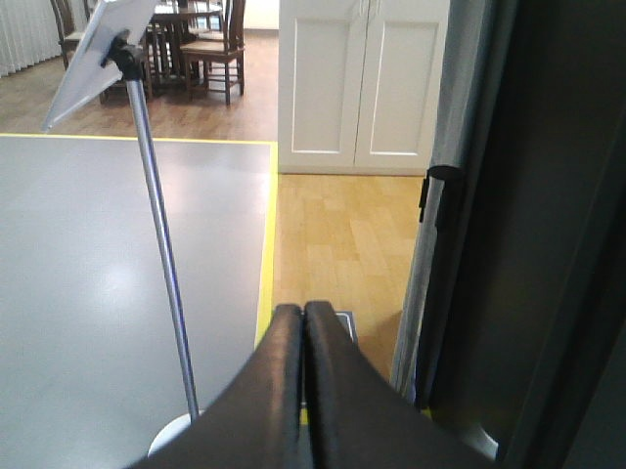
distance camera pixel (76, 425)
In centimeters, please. approx. 138 centimetres
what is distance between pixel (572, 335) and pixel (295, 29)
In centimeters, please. approx. 265 centimetres
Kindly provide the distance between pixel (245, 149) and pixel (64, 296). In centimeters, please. approx. 174 centimetres
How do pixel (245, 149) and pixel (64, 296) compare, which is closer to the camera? pixel (64, 296)
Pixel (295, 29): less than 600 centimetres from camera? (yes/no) yes
